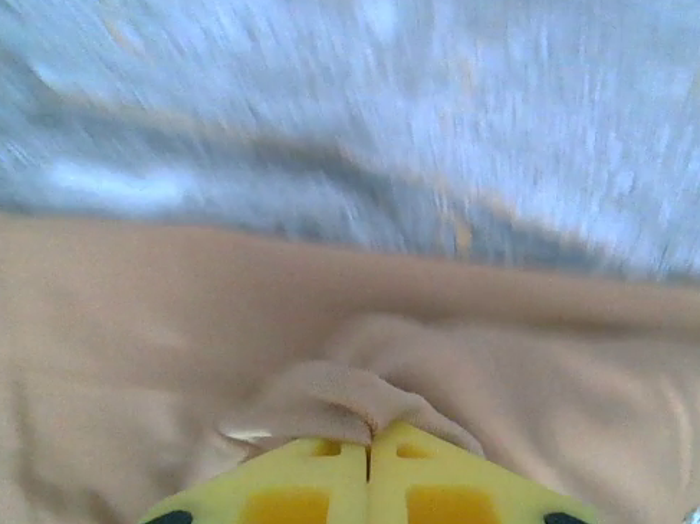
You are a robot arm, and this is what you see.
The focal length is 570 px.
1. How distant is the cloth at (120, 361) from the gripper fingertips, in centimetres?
8.9
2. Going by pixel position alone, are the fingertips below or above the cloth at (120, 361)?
below
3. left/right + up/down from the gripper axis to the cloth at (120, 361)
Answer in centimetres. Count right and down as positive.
(-6.7, 2.3)
